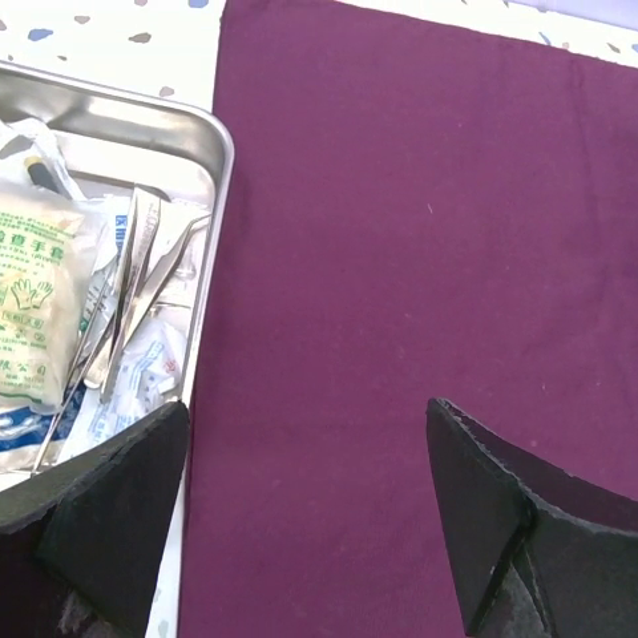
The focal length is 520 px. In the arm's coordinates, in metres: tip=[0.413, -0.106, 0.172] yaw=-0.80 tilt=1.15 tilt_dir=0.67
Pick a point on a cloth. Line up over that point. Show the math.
Cloth: at (495, 225)
Spot straight below the gripper: (256, 446)
Error right in the image ~ 0.163 m
Error up in the image ~ 0.159 m
Image right, in the arm's axes = (cos(yaw), sin(yaw)) = (cos(-0.80), sin(-0.80)) = (0.697, -0.717)
Image up, in the arm's axes = (-sin(yaw), cos(yaw)) = (0.717, 0.697)
Move = error right * image right + error up * image up = 0.163 * (0.697, -0.717) + 0.159 * (0.717, 0.697) = (0.228, -0.006) m
New position = tip + move = (0.413, -0.106) + (0.228, -0.006) = (0.641, -0.112) m
Distance to move = sqrt(0.228**2 + (-0.006)**2) = 0.228 m
Already lined up (within 0.02 m)? 0.228 >= 0.02, so no
